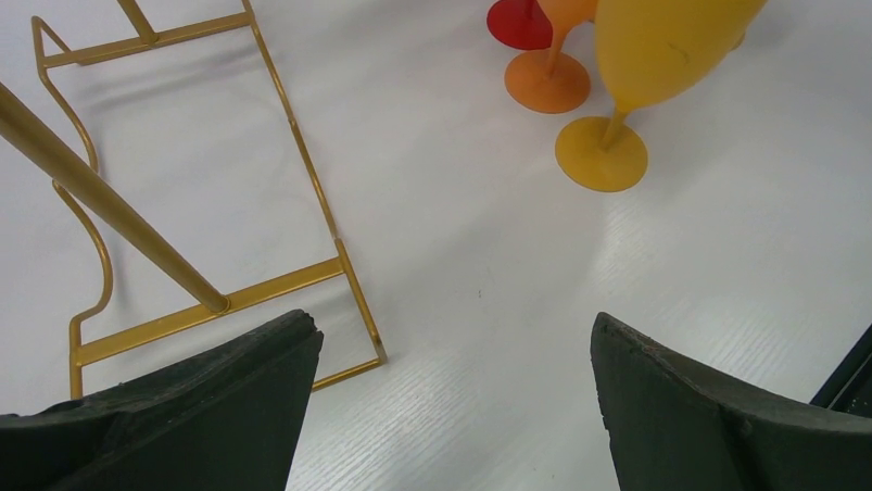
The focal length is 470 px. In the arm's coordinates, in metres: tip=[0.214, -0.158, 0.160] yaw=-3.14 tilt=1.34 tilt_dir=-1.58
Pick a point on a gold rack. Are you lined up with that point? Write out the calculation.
Gold rack: at (109, 204)
Where the gripper would land if it went straight down: (449, 403)
Error right in the image ≈ -0.122 m
Error up in the image ≈ 0.040 m
Image right, in the arm's axes = (cos(yaw), sin(yaw)) = (cos(-3.14), sin(-3.14)) = (-1.000, -0.002)
Image up, in the arm's axes = (-sin(yaw), cos(yaw)) = (0.002, -1.000)
Move = error right * image right + error up * image up = -0.122 * (-1.000, -0.002) + 0.040 * (0.002, -1.000) = (0.122, -0.040) m
Goal = tip + move = (0.214, -0.158) + (0.122, -0.040) = (0.336, -0.198) m
Length of the move = sqrt(0.122^2 + (-0.040)^2) = 0.128 m
Lined up (within 0.02 m)? 0.128 >= 0.02, so no
